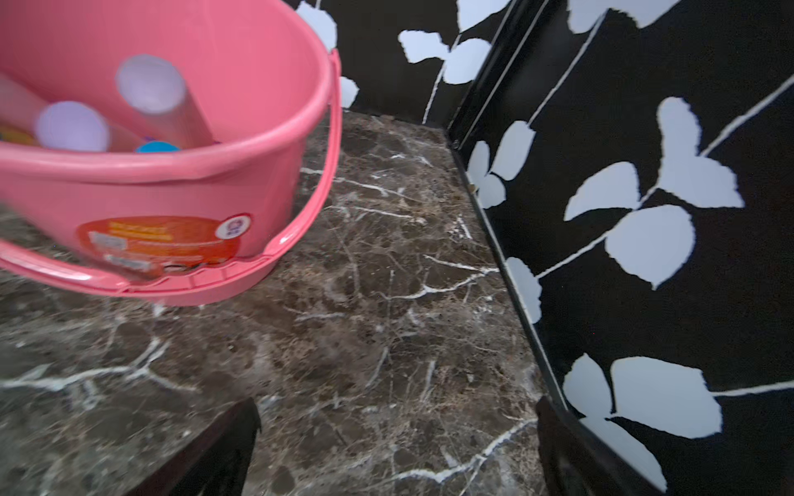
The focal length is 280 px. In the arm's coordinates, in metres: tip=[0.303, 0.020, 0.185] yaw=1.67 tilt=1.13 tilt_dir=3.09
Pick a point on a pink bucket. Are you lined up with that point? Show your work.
Pink bucket: pixel (171, 194)
Going straight down, the gripper lands at: (330, 450)
Offset right in the image ≈ -0.105 m
Offset up in the image ≈ 0.082 m
Image right, in the arm's axes = (cos(yaw), sin(yaw)) = (cos(1.67), sin(1.67)) = (-0.099, 0.995)
Image up, in the arm's axes = (-sin(yaw), cos(yaw)) = (-0.995, -0.099)
Move = offset right × image right + offset up × image up = -0.105 × (-0.099, 0.995) + 0.082 × (-0.995, -0.099) = (-0.071, -0.113) m
Target = tip + move = (0.303, 0.020) + (-0.071, -0.113) = (0.232, -0.093) m
Distance to move = √((-0.071)² + (-0.113)²) = 0.133 m
Lined up (within 0.02 m)? 0.133 ≥ 0.02, so no
